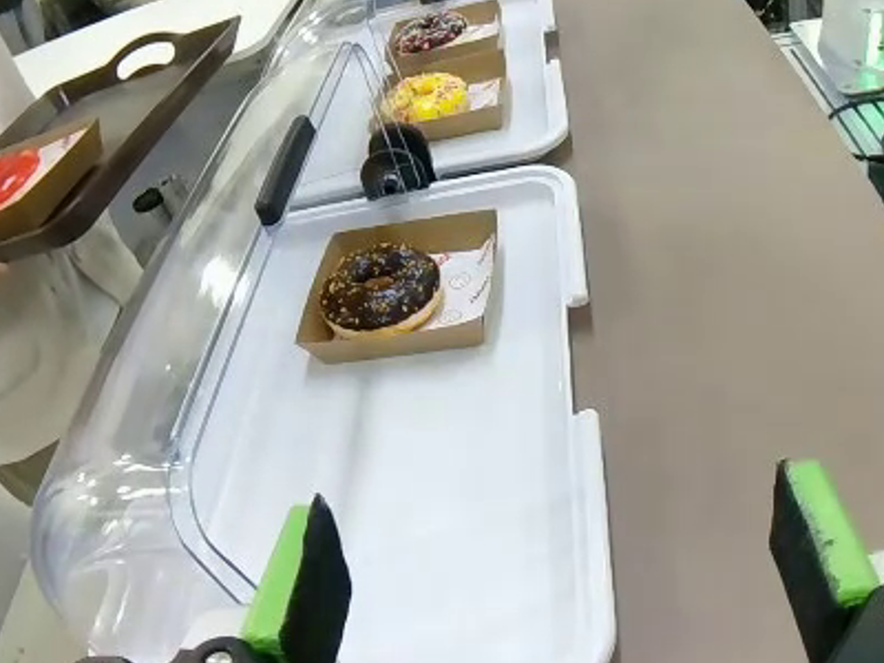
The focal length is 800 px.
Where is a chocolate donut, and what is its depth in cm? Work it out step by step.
Pixel: (383, 288)
Endpoints: (320, 294), (437, 284)
Apparent size = sqrt((437 - 320)**2 + (294 - 284)**2) = 117 px
Physical size ~ 9.0 cm
Depth = focal length * physical size / apparent size = 800 * 9.0 / 117 = 61.5 cm
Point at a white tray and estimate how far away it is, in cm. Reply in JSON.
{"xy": [451, 462], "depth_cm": 48.4}
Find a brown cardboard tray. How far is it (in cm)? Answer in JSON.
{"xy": [471, 230], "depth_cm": 63.5}
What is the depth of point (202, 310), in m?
0.36
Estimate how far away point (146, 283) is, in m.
0.41
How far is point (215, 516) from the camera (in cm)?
49.1
